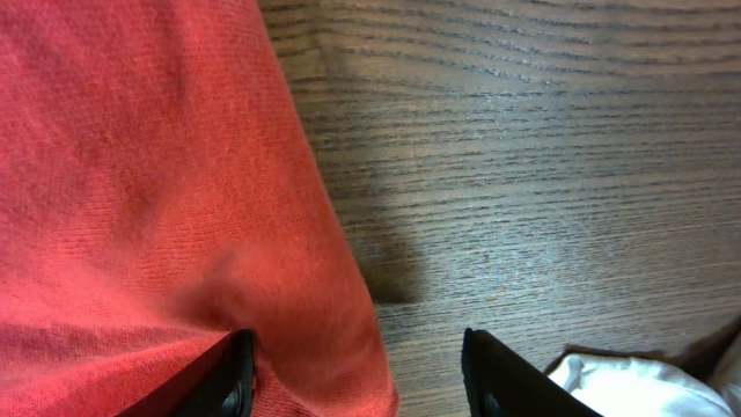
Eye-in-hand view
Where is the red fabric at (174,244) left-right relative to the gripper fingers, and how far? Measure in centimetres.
left by 4.3
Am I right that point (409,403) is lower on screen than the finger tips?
yes
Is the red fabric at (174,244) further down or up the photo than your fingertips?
up
